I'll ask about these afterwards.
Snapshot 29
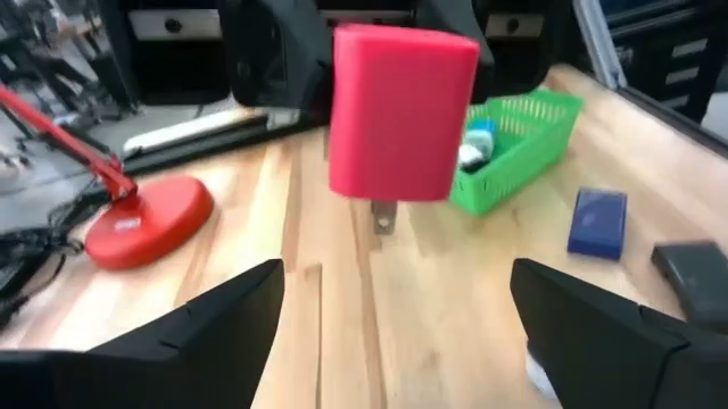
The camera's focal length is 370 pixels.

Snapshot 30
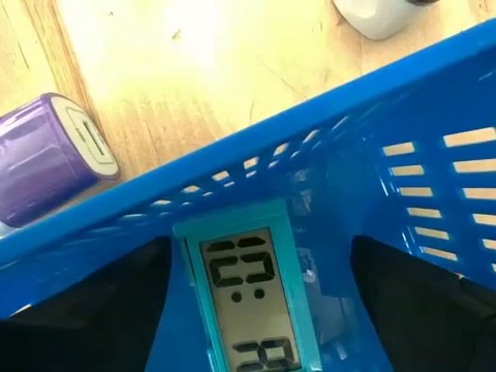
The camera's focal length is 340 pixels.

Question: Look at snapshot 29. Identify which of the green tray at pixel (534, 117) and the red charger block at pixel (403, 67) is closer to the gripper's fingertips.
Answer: red charger block

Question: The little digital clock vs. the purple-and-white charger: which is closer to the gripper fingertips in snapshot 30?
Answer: little digital clock

